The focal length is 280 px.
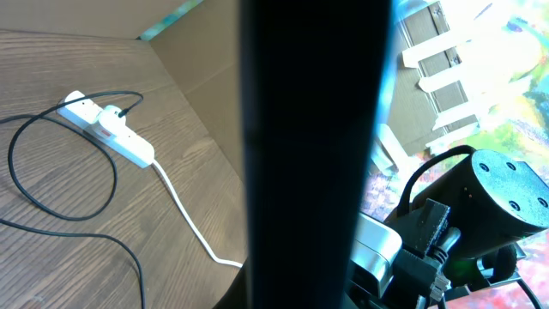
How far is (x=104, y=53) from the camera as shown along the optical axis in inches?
28.02

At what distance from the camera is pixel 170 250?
1.970ft

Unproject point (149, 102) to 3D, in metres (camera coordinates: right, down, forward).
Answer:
(-0.358, -0.149, 0.792)

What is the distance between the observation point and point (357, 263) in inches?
4.94

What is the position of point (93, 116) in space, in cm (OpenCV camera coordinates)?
(-35.9, -7.6, 54.8)

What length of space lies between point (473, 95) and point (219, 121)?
89.0 centimetres

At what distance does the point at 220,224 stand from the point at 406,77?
76.7 cm

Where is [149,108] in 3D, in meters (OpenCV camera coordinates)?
(-0.352, -0.130, 0.778)

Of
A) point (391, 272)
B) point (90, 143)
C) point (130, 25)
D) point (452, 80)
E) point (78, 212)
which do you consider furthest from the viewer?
point (452, 80)

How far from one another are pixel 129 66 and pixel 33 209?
0.511 metres

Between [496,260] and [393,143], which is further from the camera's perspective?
[393,143]

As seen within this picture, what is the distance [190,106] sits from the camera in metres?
1.009

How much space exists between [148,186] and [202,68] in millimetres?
518

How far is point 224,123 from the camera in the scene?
3.420 feet

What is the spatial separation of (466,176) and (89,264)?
1.687 feet

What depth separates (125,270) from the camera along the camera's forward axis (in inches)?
19.10

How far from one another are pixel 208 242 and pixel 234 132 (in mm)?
449

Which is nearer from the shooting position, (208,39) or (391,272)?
(391,272)

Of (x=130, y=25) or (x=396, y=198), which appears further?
(x=396, y=198)

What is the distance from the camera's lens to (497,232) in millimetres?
164

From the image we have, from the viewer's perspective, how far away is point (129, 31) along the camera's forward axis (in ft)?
2.650

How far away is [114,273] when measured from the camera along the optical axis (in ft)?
1.522

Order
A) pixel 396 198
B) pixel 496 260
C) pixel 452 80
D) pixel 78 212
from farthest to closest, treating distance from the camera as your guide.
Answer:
pixel 396 198
pixel 452 80
pixel 78 212
pixel 496 260
